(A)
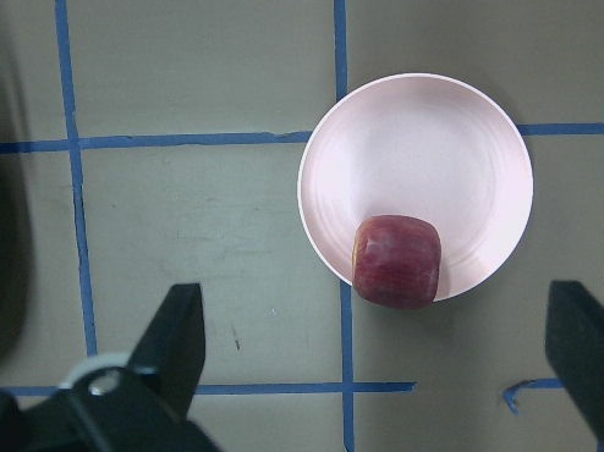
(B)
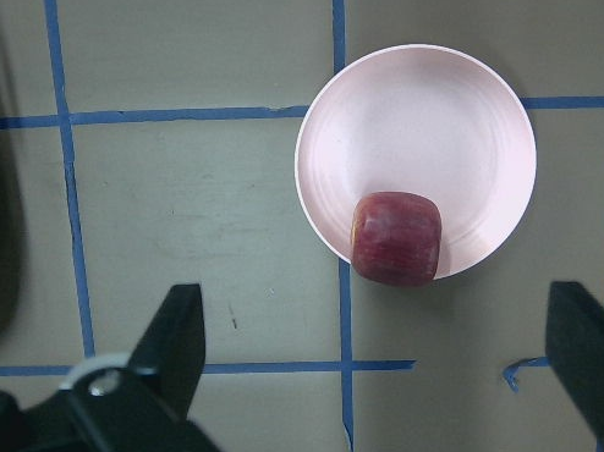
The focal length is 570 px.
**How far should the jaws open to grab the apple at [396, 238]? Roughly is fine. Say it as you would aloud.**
Seven centimetres.

